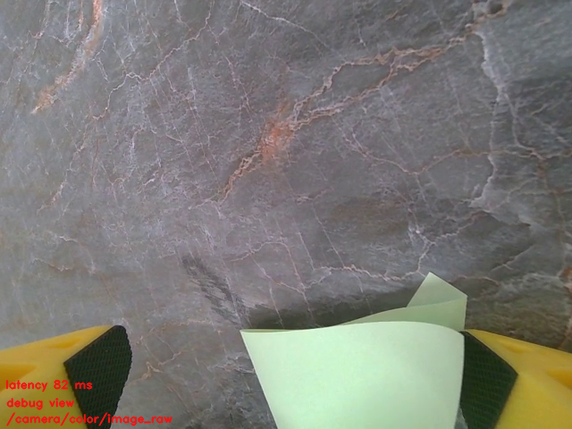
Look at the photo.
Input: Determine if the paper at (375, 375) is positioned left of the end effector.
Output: no
